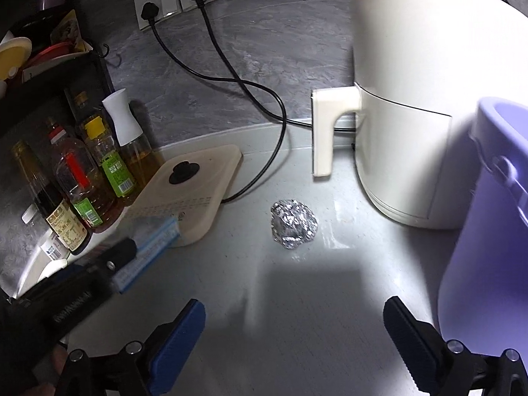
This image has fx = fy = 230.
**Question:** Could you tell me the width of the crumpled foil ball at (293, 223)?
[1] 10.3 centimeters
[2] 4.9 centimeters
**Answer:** 2

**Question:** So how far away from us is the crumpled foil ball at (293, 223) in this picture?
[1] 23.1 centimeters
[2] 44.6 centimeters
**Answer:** 1

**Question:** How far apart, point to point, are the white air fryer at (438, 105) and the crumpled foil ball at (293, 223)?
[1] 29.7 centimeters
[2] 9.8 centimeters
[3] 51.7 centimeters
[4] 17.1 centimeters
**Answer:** 4

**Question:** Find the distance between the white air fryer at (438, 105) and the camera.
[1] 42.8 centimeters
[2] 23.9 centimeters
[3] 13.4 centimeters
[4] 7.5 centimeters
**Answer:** 3

